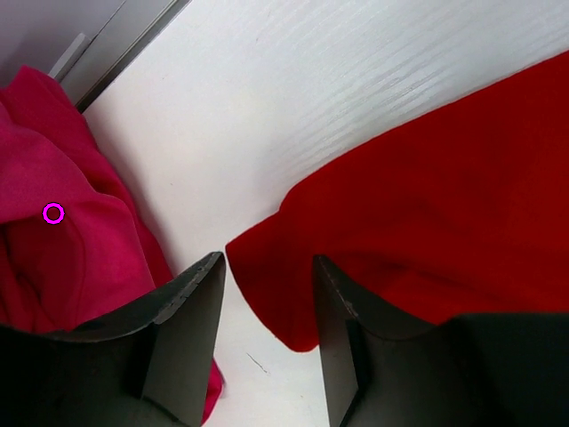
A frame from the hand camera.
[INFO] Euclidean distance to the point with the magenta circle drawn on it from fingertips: 12.5 cm.
